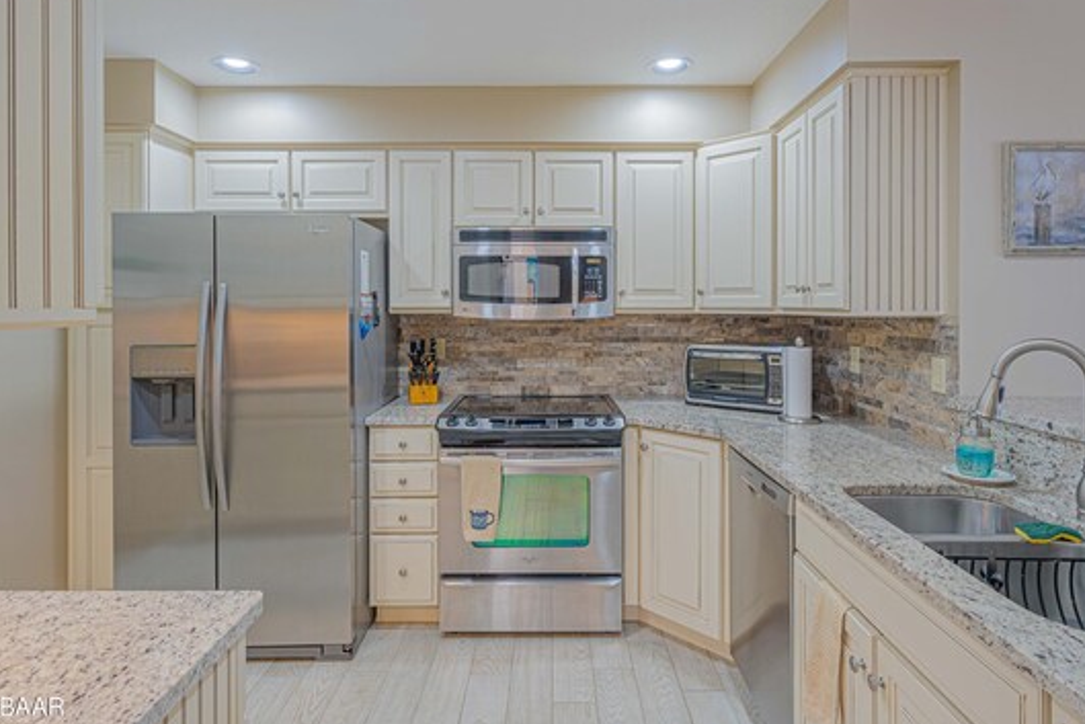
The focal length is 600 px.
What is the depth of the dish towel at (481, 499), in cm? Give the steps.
Edges: (481, 456), (481, 542)
Real span ≈ 36.9 cm
Span in the image = 542 − 456 = 86 px
Distance from the camera = focal length × real span ÷ span in the image = 600 × 36.9 ÷ 86 = 257.4 cm
